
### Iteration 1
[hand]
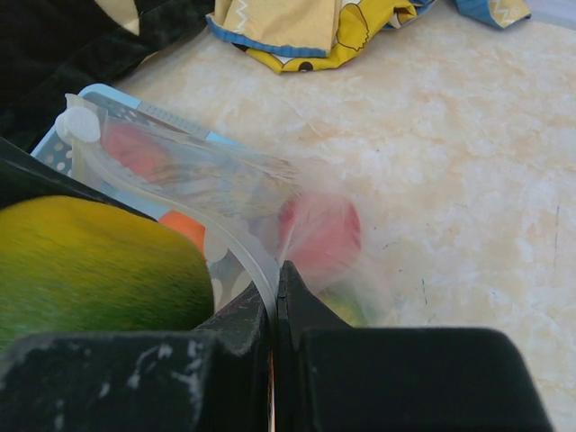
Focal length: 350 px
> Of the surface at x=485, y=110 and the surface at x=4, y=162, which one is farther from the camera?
The surface at x=485, y=110 sits farther back.

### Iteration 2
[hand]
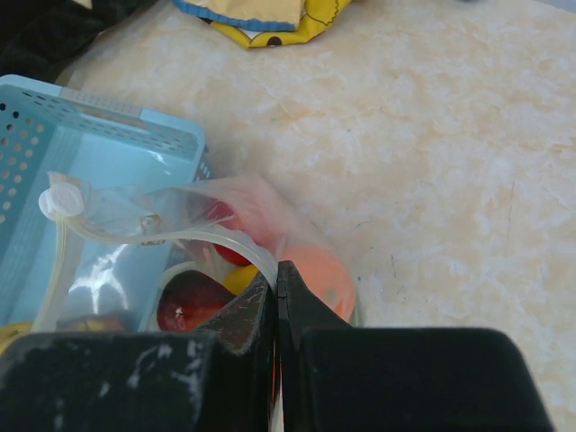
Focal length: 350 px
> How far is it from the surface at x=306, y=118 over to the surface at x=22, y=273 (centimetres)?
It's about 35.1 centimetres.
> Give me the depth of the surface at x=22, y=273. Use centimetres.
That's 37.2 centimetres.
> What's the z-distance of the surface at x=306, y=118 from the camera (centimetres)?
Estimated at 40.3 centimetres.

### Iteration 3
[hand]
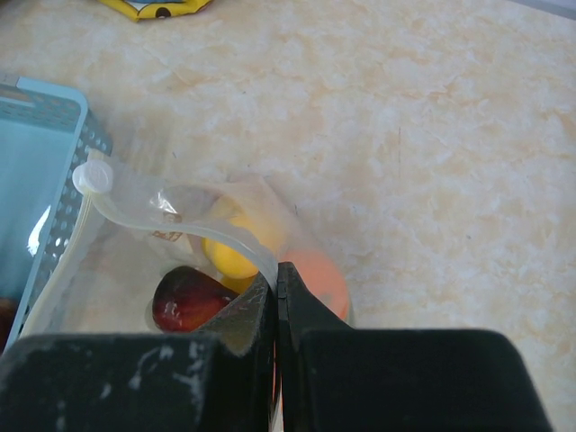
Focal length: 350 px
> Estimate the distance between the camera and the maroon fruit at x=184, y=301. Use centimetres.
Depth: 24.2 centimetres.
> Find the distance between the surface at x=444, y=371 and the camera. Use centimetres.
3.2 centimetres, roughly.

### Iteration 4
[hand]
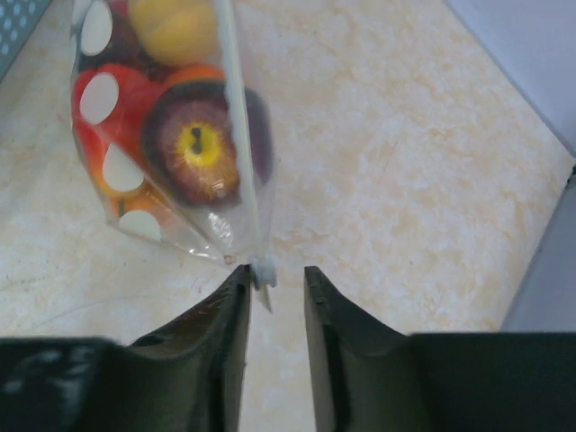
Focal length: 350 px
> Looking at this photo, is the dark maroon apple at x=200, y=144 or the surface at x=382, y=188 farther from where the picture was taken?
I'd go with the surface at x=382, y=188.
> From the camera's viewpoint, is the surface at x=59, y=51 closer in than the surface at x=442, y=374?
No
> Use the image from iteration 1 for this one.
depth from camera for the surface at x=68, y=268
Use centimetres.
Around 8.4 centimetres.
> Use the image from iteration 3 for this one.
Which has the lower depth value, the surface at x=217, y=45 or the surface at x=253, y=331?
Should be the surface at x=253, y=331.
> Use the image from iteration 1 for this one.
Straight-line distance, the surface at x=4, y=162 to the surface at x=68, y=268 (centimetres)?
I get 4.0 centimetres.
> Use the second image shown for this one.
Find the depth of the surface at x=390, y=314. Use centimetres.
Approximately 36.6 centimetres.
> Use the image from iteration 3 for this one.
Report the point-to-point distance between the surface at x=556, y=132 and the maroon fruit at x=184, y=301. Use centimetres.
About 49.4 centimetres.
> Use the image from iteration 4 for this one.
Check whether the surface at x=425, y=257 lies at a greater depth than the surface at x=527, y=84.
No
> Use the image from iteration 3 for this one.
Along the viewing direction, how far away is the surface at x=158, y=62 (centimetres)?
About 41.3 centimetres.
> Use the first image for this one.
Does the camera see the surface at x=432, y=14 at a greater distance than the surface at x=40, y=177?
Yes
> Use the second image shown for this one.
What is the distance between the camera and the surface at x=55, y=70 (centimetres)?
Approximately 39.6 centimetres.
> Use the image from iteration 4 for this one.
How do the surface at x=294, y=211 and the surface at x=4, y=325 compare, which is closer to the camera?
Going with the surface at x=4, y=325.
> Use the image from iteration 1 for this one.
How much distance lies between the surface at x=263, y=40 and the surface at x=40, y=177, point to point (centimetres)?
Roughly 36.7 centimetres.
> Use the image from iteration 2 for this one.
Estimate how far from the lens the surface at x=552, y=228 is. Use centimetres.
About 38.1 centimetres from the camera.
